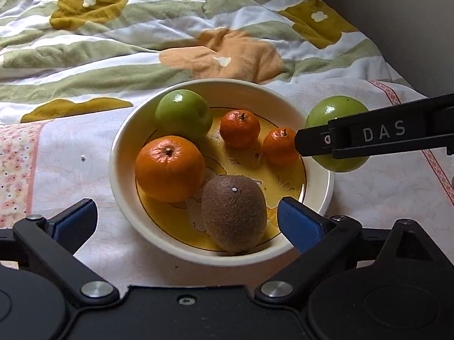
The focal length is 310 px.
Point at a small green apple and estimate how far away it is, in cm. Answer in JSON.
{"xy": [183, 113], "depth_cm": 27.5}
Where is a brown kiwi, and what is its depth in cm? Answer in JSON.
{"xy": [233, 204], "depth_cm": 21.9}
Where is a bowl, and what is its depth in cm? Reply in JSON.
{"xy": [172, 226], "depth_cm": 24.9}
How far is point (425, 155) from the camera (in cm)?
29.6
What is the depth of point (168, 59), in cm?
67.8
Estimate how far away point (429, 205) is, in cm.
25.3
